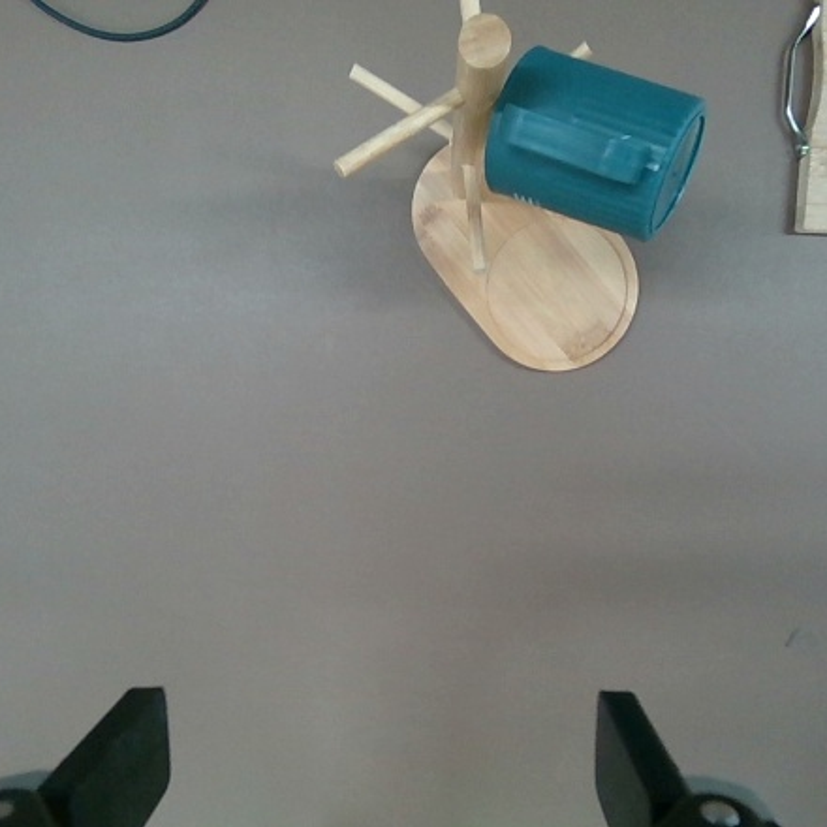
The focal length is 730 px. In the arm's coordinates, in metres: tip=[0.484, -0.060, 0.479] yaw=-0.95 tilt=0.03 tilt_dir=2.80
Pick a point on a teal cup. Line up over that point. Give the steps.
Teal cup: at (594, 145)
Where the gripper would land: (428, 472)
Error right in the image ≈ 0.091 m
Error up in the image ≈ 0.194 m
Image right, in the arm's axes = (cos(yaw), sin(yaw)) = (cos(-0.95), sin(-0.95)) = (0.582, -0.813)
Image up, in the arm's axes = (-sin(yaw), cos(yaw)) = (0.813, 0.582)
Move = error right * image right + error up * image up = 0.091 * (0.582, -0.813) + 0.194 * (0.813, 0.582) = (0.211, 0.039) m
Goal = tip + move = (0.484, -0.060) + (0.211, 0.039) = (0.695, -0.021) m
Length of the move = sqrt(0.211^2 + 0.039^2) = 0.215 m
Already lined up (within 0.02 m)? 0.215 >= 0.02, so no
